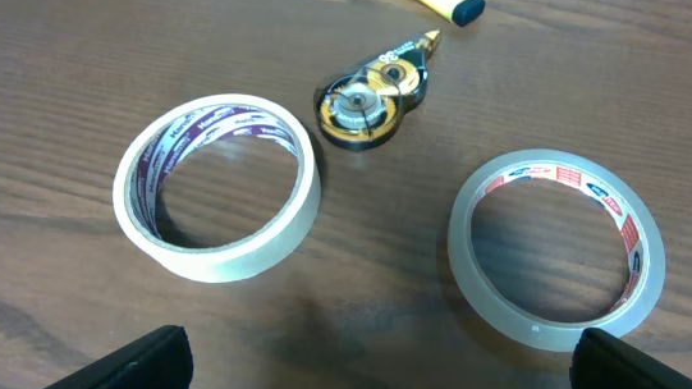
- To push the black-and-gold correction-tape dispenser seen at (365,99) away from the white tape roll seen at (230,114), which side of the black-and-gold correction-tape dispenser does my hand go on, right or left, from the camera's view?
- left
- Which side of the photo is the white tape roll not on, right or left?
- right
